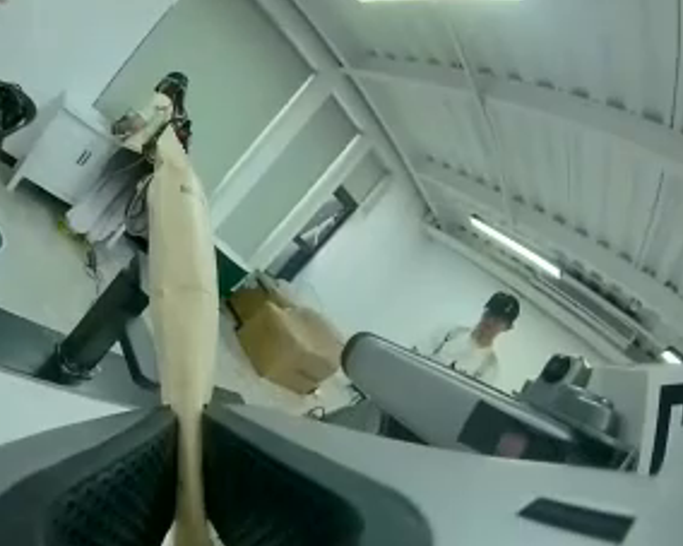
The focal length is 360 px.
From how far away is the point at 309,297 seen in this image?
4841mm

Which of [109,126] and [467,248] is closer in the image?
[109,126]

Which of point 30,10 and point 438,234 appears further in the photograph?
point 438,234

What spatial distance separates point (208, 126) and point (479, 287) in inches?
160.05

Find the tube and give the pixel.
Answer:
(179,323)

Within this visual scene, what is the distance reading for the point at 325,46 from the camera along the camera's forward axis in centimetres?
328.9

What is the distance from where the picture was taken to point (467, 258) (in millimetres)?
5426

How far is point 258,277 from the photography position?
3.754 m

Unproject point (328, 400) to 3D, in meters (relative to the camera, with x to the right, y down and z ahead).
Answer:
(-0.088, 1.366, 4.007)

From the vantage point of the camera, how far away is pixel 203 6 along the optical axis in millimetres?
2376

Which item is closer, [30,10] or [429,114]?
[30,10]

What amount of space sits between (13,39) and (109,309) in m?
2.706

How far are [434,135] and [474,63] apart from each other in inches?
55.23

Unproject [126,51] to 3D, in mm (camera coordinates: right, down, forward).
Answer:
(-1491, -1719, 2111)

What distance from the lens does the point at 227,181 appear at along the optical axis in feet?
11.146

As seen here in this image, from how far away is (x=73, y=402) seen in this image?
1.106ft

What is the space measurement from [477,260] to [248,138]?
3.480m

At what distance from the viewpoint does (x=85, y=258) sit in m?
1.997
